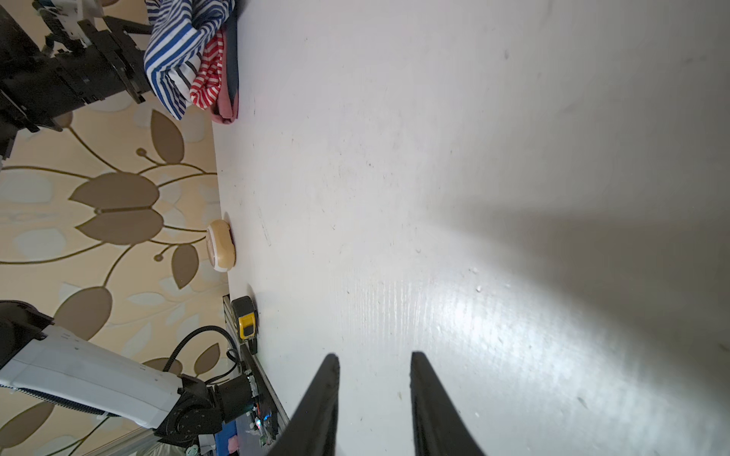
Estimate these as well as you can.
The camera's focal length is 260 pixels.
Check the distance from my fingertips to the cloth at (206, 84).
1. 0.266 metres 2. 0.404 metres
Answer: 2
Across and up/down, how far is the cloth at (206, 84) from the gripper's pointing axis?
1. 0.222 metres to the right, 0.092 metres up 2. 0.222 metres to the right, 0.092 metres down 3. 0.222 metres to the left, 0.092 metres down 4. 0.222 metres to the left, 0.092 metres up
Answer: 4
